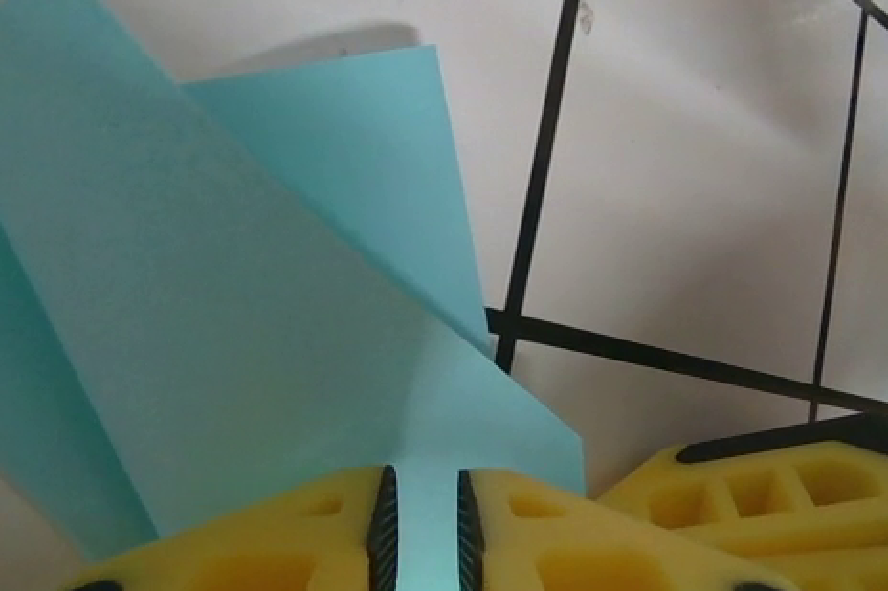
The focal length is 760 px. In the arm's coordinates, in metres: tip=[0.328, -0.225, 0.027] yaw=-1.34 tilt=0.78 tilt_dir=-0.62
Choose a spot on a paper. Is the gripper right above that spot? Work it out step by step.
Paper: at (192, 299)
Going straight down, the gripper lands at: (365, 472)
Offset right in the image: about -0.024 m
Offset up in the image: about 0.025 m
Image right, in the arm's axes = (cos(yaw), sin(yaw)) = (cos(-1.34), sin(-1.34)) = (0.229, -0.973)
Image up, in the arm's axes = (-sin(yaw), cos(yaw)) = (0.973, 0.229)
Move = offset right * image right + offset up * image up = -0.024 * (0.229, -0.973) + 0.025 * (0.973, 0.229) = (0.019, 0.029) m
New position = tip + move = (0.328, -0.225) + (0.019, 0.029) = (0.347, -0.196) m
Length of the move = sqrt(0.019^2 + 0.029^2) = 0.035 m
Lined up (within 0.02 m)? 0.035 >= 0.02, so no
